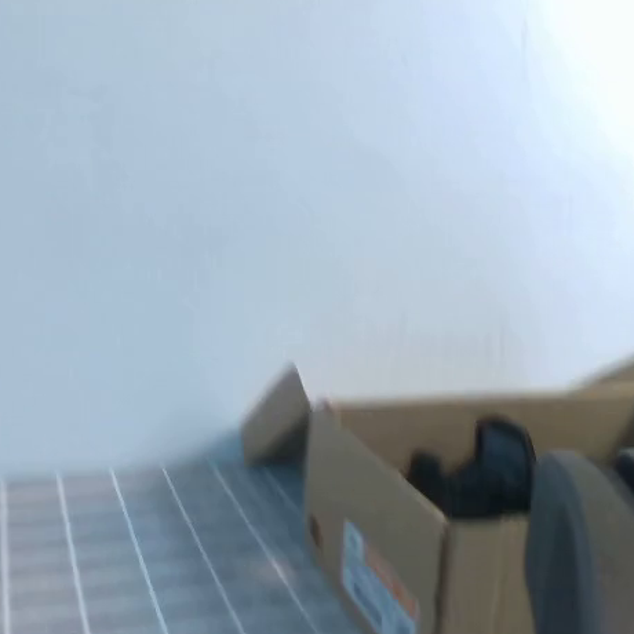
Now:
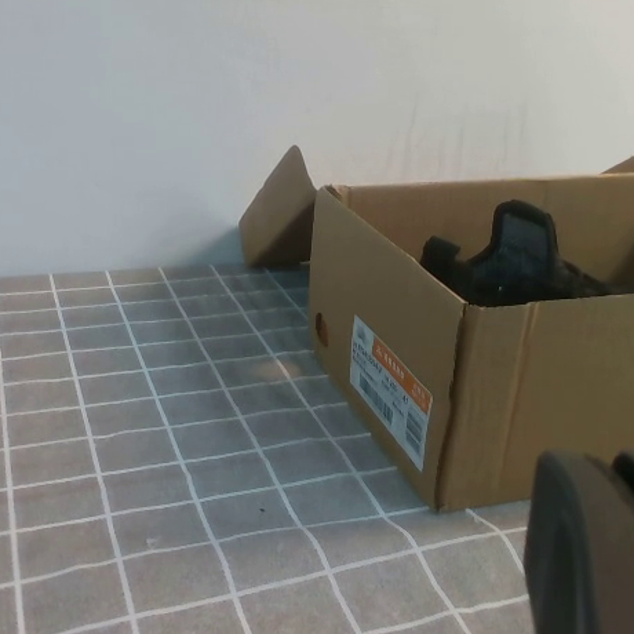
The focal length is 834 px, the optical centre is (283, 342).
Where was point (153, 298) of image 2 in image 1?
[155, 496]
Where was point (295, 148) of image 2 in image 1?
[292, 365]
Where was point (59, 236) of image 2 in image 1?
[69, 436]
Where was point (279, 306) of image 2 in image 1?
[275, 505]
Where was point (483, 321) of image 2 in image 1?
[463, 540]
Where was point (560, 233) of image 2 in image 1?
[539, 441]
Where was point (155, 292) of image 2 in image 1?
[157, 491]
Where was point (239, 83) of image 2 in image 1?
[241, 299]
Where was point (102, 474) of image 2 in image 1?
out of view
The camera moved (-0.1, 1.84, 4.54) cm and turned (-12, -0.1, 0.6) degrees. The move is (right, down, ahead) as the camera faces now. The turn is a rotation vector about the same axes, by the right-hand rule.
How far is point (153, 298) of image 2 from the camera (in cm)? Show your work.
Match in image 1: (155, 496)
Lens distortion: small
Without the rotation = (155, 496) rotated by (12, 0.1, -0.6) degrees = (159, 321)
Shift in y = 321 - 298 = 23 px
Pixels from centre = 321 - 342 = -21 px
Depth = (focal length × move down - pixels from centre × move ahead) / shift = (834 × 1.84 - (-21) × 4.54) / 23 = (1534.56 - (-95.34)) / 23 = 1629.9 / 23 = 70.9 cm
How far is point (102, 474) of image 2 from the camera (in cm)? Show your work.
Match in image 1: out of view, so can't triangulate
Depth by eye ≈ 48.3 cm
